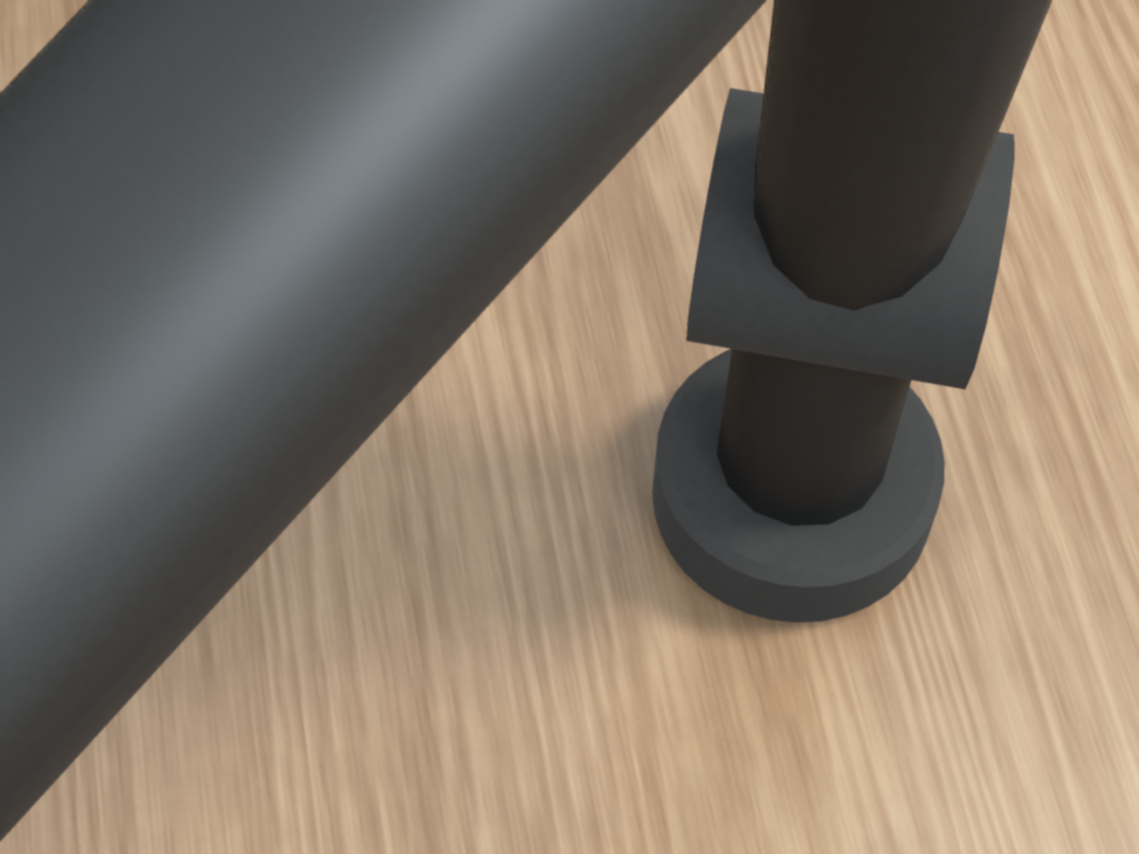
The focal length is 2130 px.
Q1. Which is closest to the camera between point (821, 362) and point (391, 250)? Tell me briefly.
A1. Point (391, 250), it seems.

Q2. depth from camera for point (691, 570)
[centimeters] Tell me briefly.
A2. Estimated at 72.8 centimetres.

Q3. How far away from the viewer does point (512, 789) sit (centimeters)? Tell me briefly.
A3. About 69.7 centimetres.

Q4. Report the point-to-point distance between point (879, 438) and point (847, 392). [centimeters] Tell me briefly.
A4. Best guess: 4.1 centimetres.

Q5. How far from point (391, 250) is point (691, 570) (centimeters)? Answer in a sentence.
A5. I get 50.8 centimetres.

